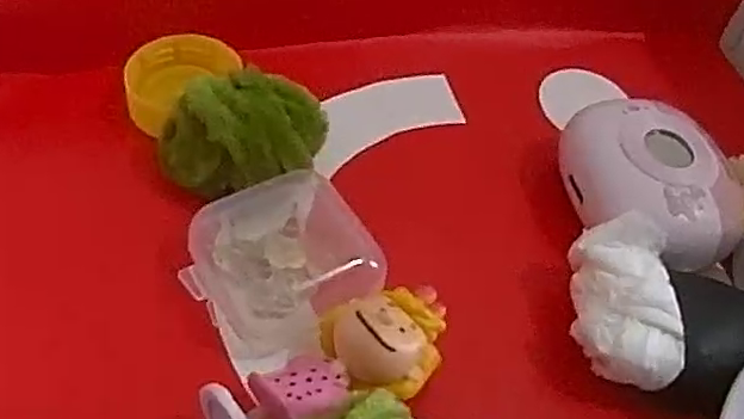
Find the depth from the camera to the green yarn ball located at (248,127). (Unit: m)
0.150 metres
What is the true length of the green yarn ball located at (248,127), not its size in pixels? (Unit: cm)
3.8 centimetres
